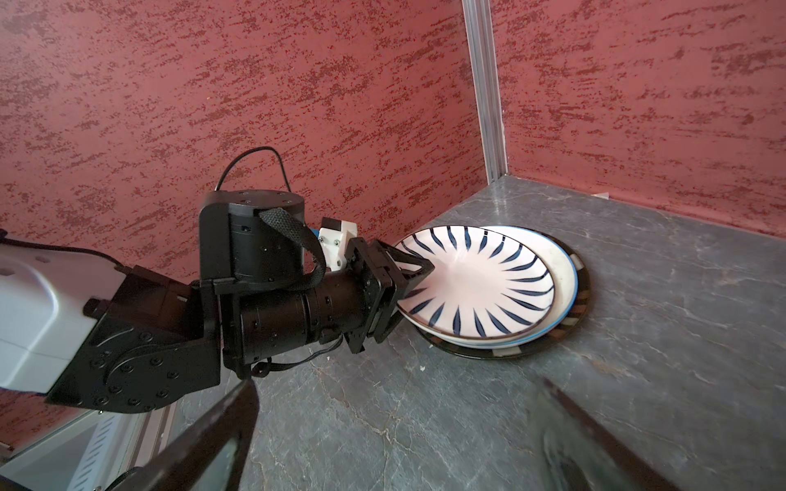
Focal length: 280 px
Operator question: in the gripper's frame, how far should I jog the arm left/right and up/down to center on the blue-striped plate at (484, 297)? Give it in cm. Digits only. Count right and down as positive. (+12.1, +12.5)
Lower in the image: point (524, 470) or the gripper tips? point (524, 470)
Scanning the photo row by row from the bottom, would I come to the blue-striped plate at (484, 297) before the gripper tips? no
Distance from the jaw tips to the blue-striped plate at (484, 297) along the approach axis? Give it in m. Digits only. 0.208
